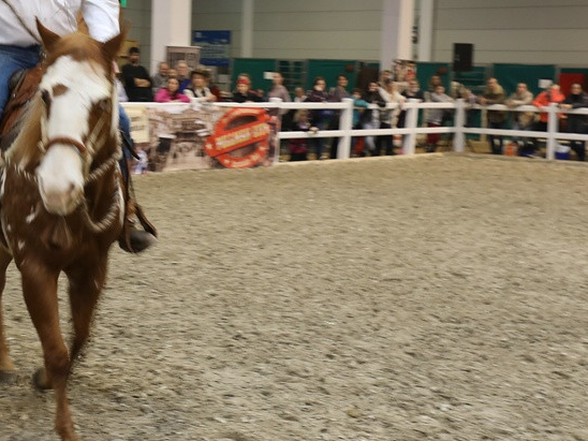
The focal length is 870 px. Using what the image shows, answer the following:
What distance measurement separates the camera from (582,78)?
877 inches

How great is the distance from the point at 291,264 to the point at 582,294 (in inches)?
83.3

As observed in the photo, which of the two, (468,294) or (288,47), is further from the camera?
(288,47)

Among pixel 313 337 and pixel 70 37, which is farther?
pixel 313 337

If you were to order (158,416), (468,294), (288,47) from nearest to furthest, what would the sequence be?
(158,416)
(468,294)
(288,47)

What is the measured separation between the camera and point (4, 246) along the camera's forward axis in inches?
139

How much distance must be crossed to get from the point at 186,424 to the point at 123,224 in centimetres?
88

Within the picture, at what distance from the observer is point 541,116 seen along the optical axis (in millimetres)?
17941

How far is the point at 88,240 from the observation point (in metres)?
3.30

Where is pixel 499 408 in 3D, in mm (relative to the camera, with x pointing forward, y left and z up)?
(4035, -918, -845)

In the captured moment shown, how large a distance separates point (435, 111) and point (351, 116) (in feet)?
11.2

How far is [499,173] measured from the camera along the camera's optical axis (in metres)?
14.5

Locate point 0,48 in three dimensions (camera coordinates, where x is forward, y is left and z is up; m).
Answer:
(3.73, 1.30, 0.76)

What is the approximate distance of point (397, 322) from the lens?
212 inches

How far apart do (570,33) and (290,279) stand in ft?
62.2

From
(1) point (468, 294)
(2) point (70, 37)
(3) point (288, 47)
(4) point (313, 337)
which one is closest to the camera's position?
(2) point (70, 37)

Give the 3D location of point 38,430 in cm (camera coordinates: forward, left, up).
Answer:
(349, 105, -86)

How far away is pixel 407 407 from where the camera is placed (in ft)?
13.1

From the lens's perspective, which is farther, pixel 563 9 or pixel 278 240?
pixel 563 9

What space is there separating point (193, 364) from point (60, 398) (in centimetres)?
120

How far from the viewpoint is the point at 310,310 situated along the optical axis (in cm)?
558

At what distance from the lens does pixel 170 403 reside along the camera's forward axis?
387cm

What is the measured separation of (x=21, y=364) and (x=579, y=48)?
21238 mm
